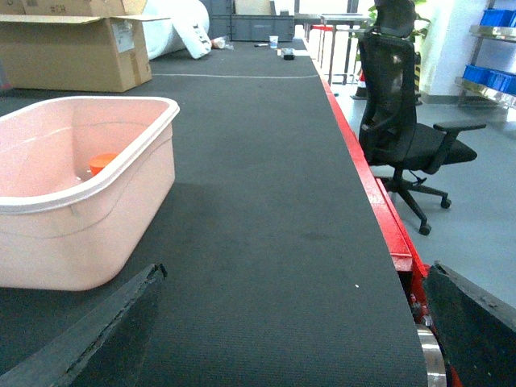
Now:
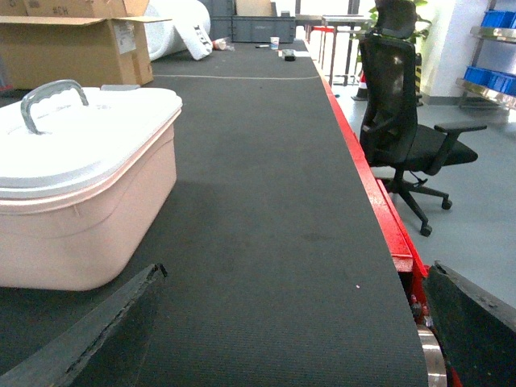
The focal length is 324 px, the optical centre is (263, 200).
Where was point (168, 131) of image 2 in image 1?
[166, 130]
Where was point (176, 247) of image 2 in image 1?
[175, 247]
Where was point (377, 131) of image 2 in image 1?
[376, 129]
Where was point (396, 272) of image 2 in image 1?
[395, 271]
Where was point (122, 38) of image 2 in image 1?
[121, 37]
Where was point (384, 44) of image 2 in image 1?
[384, 43]
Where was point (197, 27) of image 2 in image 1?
[195, 26]
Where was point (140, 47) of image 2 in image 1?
[139, 46]
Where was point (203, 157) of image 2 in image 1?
[202, 156]
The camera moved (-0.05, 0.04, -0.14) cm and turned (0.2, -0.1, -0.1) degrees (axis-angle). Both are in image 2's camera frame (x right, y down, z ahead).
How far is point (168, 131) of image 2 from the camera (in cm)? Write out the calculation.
In image 1: (166, 130)
Lens distortion: small
Corrected for the turn = (166, 130) rotated by (-0.2, 0.1, 0.1) degrees = (167, 131)
Parallax in x = 167 − 168 = -1 px, too small to triangulate
Depth by eye ≈ 47.9 cm
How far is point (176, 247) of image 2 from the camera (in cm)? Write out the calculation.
In image 1: (175, 247)
Lens distortion: small
Corrected for the turn = (175, 247) rotated by (-0.2, 0.1, 0.1) degrees = (175, 248)
Parallax in x = 175 − 176 = -1 px, too small to triangulate
Depth by eye ≈ 44.2 cm
